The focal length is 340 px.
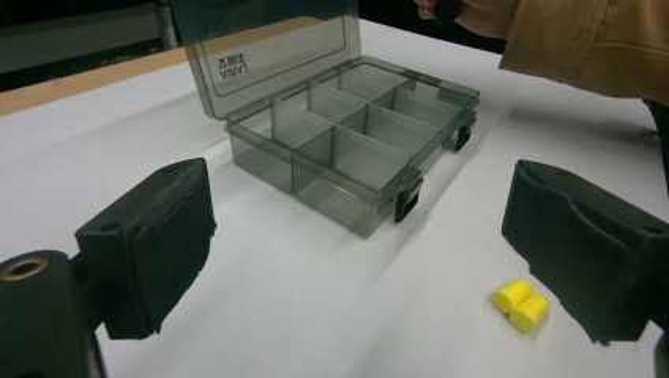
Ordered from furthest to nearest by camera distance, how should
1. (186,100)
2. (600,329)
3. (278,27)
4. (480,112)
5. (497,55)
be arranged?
(497,55), (480,112), (186,100), (278,27), (600,329)

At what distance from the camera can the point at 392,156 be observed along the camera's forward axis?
9.01 inches

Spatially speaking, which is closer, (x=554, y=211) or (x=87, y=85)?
(x=554, y=211)

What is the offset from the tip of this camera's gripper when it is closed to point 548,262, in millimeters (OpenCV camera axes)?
(41, 11, -31)

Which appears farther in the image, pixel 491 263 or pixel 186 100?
pixel 186 100

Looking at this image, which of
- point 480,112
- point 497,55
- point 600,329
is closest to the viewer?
point 600,329

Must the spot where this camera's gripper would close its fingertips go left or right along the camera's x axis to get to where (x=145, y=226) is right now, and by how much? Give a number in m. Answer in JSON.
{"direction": "left", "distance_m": 0.047}

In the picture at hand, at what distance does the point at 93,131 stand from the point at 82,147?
0.94 inches

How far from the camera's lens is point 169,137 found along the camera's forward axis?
0.29 m

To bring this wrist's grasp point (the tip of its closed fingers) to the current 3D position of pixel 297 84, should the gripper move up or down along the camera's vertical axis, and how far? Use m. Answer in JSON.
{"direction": "up", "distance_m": 0.097}

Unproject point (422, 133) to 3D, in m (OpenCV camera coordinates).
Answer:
(0.068, -0.042, 0.262)

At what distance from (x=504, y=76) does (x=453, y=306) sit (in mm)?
398

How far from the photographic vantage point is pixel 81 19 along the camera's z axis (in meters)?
1.34

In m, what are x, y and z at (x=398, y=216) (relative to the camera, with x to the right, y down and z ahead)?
(0.043, 0.019, 0.224)

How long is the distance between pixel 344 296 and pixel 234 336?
0.06 m

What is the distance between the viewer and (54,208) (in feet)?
0.72

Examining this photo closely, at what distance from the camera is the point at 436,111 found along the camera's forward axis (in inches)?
11.65

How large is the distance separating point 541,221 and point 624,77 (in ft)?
1.08

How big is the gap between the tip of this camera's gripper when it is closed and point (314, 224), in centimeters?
11.8

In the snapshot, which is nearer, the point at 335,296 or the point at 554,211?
the point at 554,211

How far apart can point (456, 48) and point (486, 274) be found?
0.45 metres

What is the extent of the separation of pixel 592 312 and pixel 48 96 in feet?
1.56

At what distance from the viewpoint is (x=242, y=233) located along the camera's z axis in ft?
0.71

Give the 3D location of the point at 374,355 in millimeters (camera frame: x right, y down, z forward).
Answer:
(20, 80, 163)

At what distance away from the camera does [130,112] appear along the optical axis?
1.040ft

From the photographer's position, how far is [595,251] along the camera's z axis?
69 millimetres

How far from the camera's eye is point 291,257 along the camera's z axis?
0.20 m
